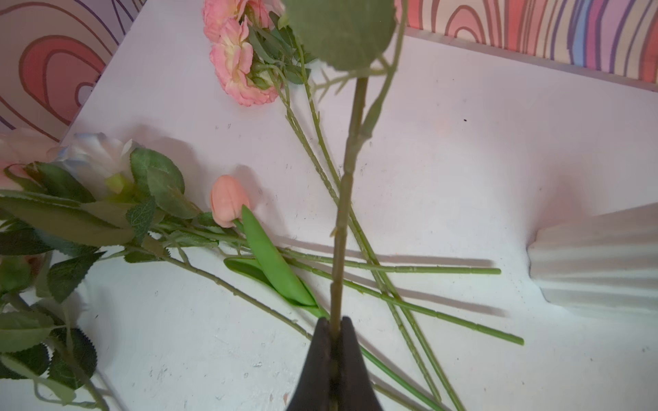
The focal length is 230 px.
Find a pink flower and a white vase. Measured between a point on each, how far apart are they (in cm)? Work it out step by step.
Pink flower: pixel (229, 197), depth ~ 21.0 cm
White vase: pixel (593, 257), depth ~ 17.8 cm
Gap across the image ~ 29.8 cm
Depth gap = 21.0 - 17.8 = 3.2 cm
Straight-line distance = sqrt(gap across the image**2 + depth gap**2) = sqrt(29.8**2 + 3.2**2) = 30.0 cm
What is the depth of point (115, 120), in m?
0.26
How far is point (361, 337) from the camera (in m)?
0.21
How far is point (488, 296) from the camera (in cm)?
22.4
